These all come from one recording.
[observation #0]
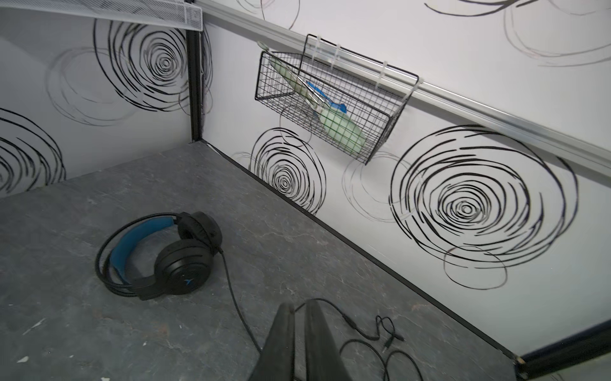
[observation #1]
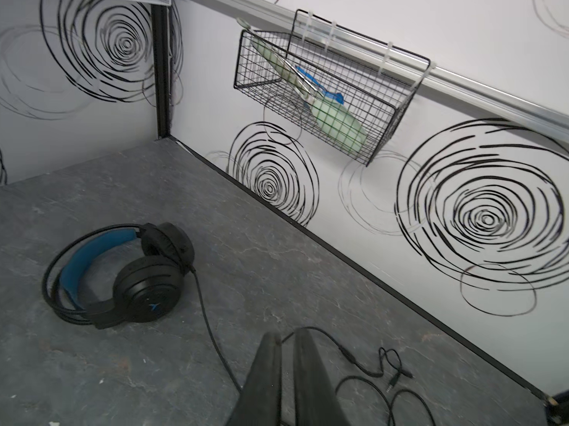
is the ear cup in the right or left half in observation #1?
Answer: Left.
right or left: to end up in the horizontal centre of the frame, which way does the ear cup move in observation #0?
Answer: Right.
